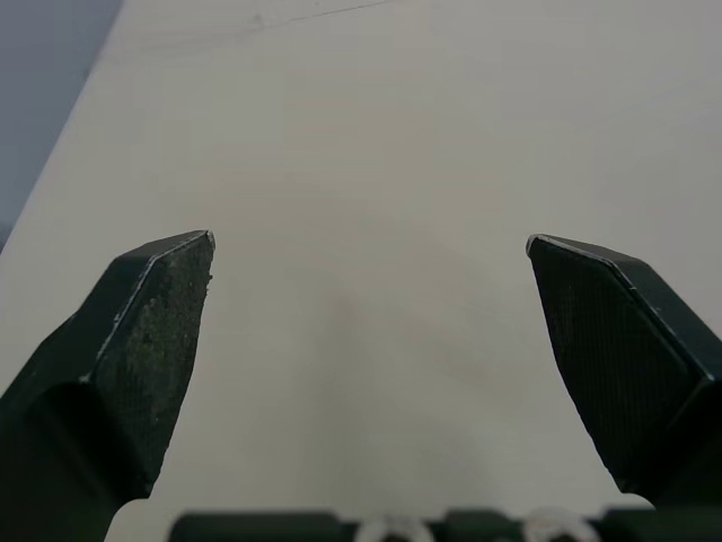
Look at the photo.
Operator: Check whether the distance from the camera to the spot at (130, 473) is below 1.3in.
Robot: nope
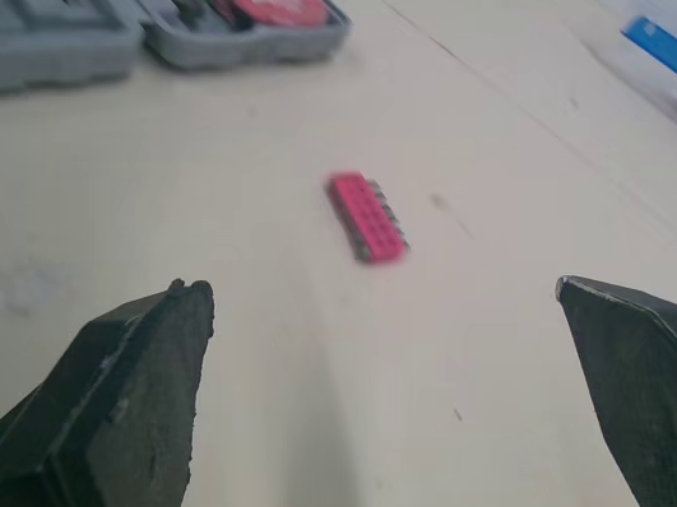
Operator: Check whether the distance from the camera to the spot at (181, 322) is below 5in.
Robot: yep
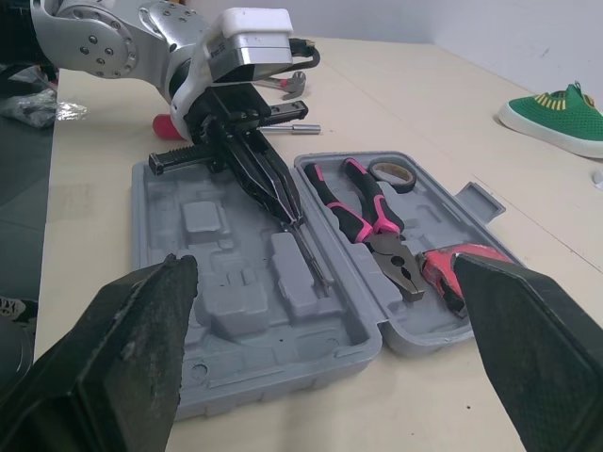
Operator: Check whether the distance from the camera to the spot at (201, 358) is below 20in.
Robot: yep
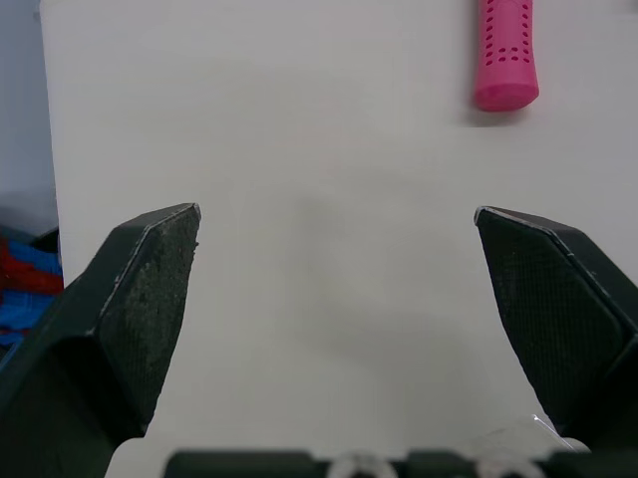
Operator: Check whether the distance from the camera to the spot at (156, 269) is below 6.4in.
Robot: yep
